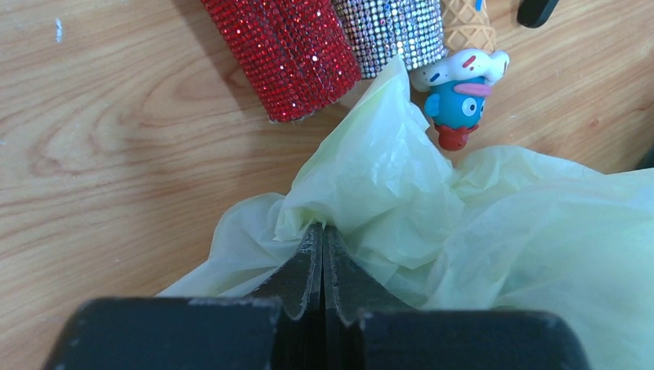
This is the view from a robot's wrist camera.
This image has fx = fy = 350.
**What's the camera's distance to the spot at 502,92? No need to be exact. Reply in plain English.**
I'd estimate 0.20 metres.

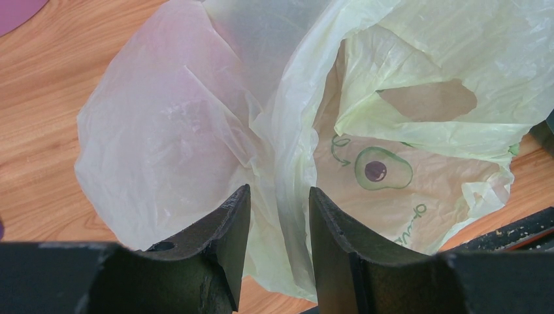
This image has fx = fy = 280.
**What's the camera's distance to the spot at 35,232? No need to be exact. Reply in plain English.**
I'd estimate 0.27 metres.

